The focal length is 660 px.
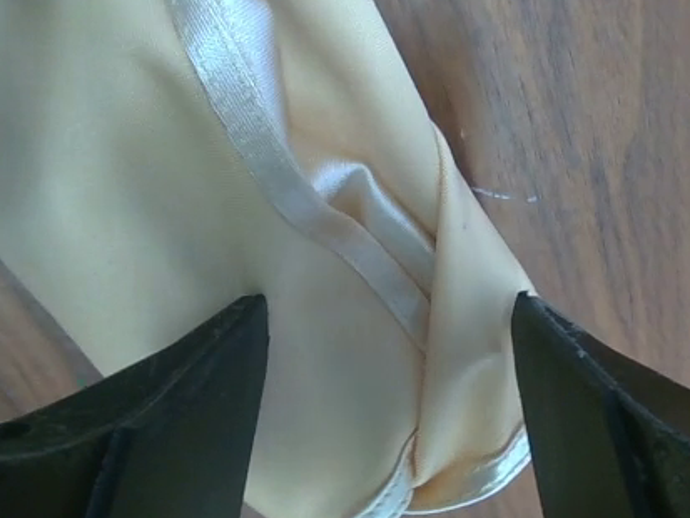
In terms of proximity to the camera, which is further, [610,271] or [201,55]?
[610,271]

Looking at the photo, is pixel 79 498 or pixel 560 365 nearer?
pixel 79 498

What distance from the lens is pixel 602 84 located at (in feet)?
0.481

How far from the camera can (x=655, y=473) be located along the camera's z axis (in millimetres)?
66

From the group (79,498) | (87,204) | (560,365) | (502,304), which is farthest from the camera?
(502,304)

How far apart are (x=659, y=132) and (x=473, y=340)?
6.8 cm

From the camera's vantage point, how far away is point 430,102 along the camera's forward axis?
146 millimetres

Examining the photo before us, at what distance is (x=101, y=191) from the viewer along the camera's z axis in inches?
5.06

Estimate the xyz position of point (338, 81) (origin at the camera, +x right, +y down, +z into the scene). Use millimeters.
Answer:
(-1, -35, 128)

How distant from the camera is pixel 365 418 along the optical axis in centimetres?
15.0

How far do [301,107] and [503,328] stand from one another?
0.225 ft

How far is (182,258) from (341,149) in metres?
0.038

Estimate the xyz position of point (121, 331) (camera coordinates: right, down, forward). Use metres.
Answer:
(-0.046, 0.015, 0.141)

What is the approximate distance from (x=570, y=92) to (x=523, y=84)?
1.2 cm

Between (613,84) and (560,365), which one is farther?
(613,84)

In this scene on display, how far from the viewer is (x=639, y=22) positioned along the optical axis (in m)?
0.141

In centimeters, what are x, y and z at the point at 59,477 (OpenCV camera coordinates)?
(-2.5, 1.9, 6.0)

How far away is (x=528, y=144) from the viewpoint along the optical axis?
0.151m

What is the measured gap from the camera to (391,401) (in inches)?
5.89

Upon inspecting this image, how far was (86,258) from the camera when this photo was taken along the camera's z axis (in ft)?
0.439

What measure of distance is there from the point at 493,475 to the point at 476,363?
0.031 m

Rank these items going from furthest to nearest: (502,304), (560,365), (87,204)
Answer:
(502,304) > (87,204) > (560,365)

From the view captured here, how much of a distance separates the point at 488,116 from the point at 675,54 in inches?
1.82
